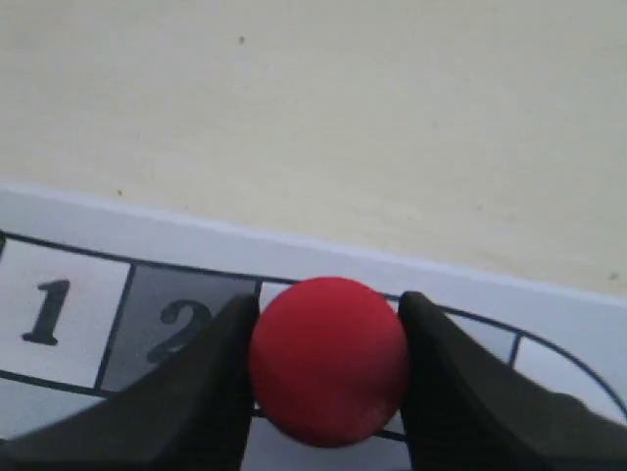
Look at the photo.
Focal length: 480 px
Q: Please tell me the depth of the surface at [445, 444] as seen from the camera.
A: 3.2 inches.
Q: Depth to the surface at [154, 325], please.
A: 6.8 inches.
Q: What's the depth to the surface at [571, 125]?
A: 8.4 inches.
